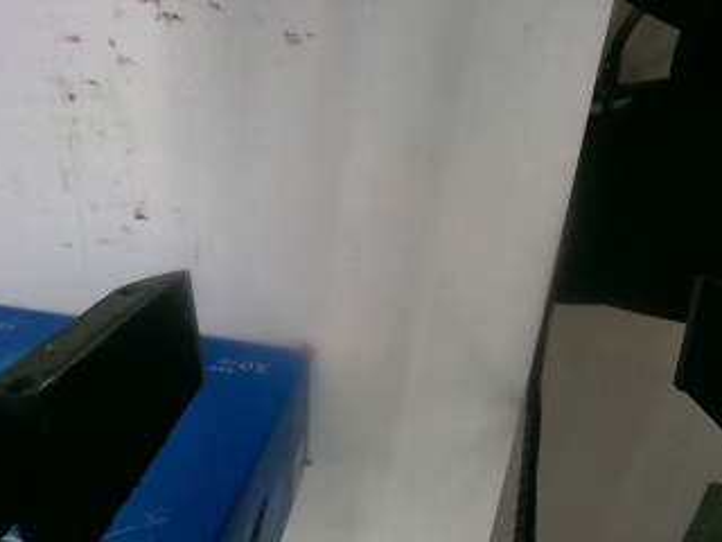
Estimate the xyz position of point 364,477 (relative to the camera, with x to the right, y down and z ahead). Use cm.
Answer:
(0.3, 15.3, 36.1)

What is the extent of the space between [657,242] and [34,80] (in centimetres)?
44.7

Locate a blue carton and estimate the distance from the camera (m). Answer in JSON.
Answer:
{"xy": [215, 452], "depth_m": 0.237}

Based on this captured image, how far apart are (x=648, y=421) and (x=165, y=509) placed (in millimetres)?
1063

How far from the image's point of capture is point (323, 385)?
1.109 feet

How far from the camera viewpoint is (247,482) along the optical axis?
0.223 meters

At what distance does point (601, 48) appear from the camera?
0.807ft

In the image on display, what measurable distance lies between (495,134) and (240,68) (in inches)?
5.73

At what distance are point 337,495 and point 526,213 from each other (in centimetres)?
25.0

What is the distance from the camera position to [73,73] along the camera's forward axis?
0.289 metres

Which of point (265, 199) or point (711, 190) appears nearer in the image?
point (265, 199)

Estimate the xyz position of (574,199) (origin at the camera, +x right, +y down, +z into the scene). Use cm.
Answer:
(17.6, -5.9, 39.4)

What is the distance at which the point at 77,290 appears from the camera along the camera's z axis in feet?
1.112

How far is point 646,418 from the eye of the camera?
3.242ft

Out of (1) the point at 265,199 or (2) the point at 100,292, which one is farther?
(2) the point at 100,292

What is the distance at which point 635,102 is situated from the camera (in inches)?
15.41

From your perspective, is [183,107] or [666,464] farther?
[666,464]

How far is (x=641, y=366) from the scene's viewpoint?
37.24 inches
